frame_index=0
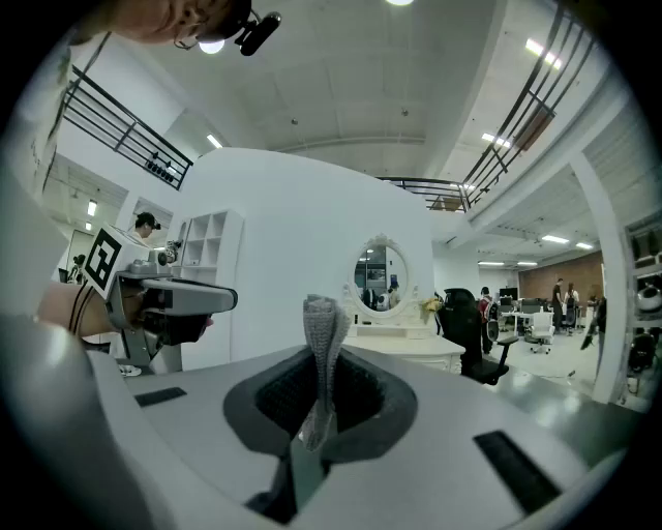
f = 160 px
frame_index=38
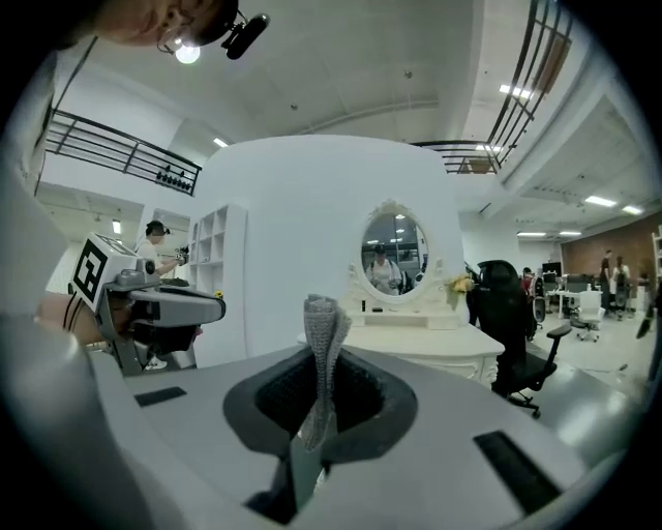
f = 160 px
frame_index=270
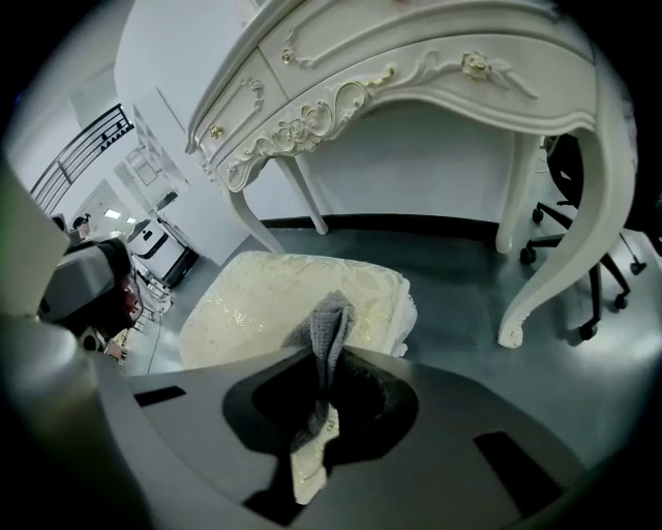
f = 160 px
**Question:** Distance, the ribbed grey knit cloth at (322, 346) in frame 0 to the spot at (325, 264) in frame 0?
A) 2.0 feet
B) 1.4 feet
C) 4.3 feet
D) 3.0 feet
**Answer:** C)

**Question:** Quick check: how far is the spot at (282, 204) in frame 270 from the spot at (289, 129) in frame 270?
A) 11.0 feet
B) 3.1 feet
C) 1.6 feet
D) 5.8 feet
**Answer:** B)

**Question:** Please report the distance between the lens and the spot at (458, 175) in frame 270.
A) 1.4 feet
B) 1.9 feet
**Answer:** A)

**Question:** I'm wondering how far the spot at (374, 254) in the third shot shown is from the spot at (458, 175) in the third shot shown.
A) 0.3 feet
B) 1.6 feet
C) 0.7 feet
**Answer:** B)

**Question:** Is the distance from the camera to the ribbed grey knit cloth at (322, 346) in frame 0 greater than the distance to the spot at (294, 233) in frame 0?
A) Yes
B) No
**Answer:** B)

